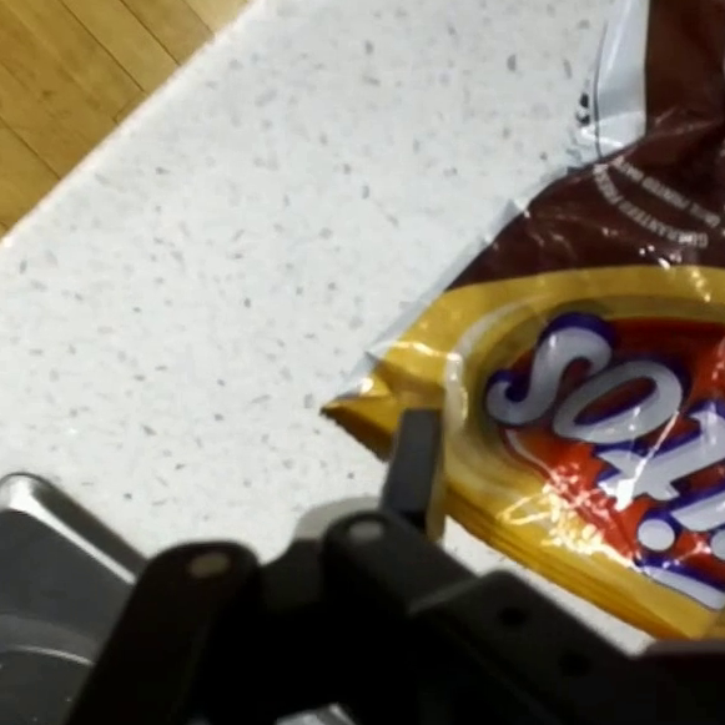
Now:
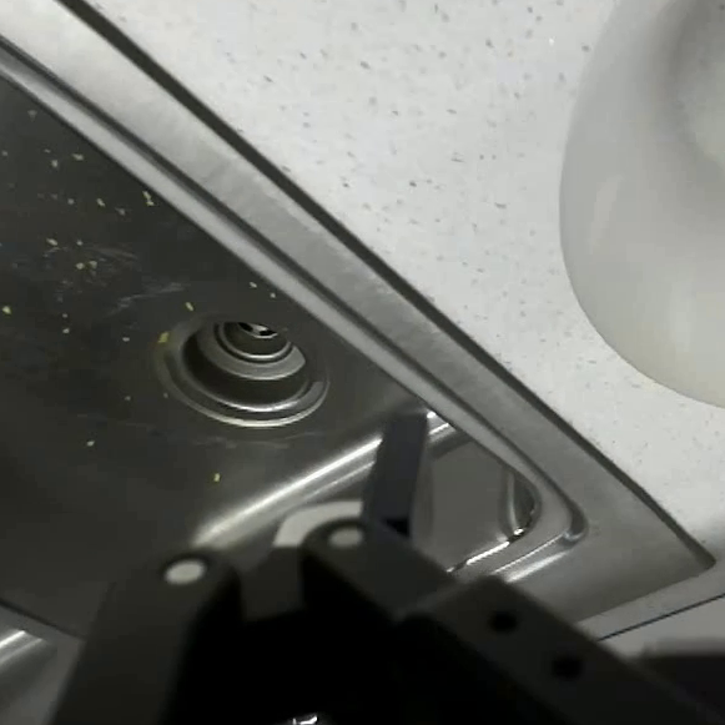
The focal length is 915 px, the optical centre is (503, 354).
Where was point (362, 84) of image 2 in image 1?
out of view
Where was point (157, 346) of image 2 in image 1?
out of view
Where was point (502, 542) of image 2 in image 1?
out of view
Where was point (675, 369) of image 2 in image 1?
out of view
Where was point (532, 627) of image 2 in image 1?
on the gripper
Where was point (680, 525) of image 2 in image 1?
out of view
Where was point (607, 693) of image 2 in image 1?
on the gripper
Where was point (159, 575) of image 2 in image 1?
on the gripper
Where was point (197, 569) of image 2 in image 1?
on the gripper
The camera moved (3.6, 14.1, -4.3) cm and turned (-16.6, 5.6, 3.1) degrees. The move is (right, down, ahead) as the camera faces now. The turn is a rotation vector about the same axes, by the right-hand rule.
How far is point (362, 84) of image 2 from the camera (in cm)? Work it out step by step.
Match in image 1: out of view, so can't triangulate
Depth ≈ 34.5 cm
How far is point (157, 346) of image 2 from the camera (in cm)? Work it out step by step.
Match in image 1: out of view, so can't triangulate
Depth ≈ 51.3 cm
